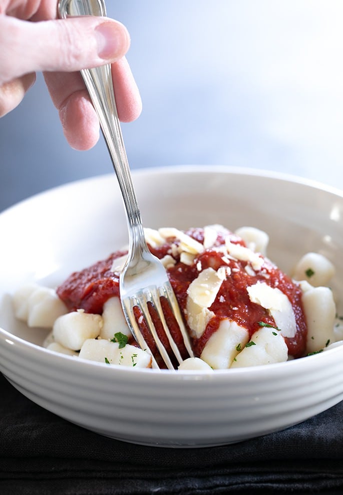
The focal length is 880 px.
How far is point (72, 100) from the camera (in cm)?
46.6
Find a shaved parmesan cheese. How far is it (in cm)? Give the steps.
Pixel: (275, 306)
Endpoints: (255, 283), (296, 332)
Size in the image = √((296 − 255)² + (332 − 283)²) = 64 px
Actual size ≈ 3.1 cm
Distance = focal length × actual size / size in the image = 880 × 3.1 / 64 = 42.6 cm
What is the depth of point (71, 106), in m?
0.47
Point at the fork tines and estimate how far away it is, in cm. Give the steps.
Pixel: (158, 325)
Endpoints: (142, 289), (177, 366)
Size in the image = √((177 − 142)² + (366 − 289)²) = 85 px
Actual size ≈ 4.1 cm
Distance = focal length × actual size / size in the image = 880 × 4.1 / 85 = 42.4 cm
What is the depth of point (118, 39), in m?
0.39
